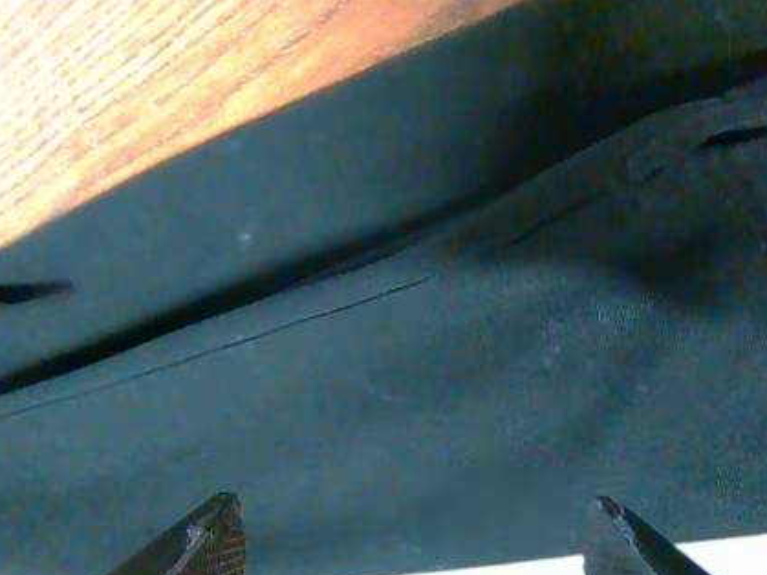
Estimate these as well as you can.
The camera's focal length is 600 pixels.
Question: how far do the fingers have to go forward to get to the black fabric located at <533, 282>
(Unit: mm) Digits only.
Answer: 106

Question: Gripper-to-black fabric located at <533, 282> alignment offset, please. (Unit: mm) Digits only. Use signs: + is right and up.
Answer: 37, 5

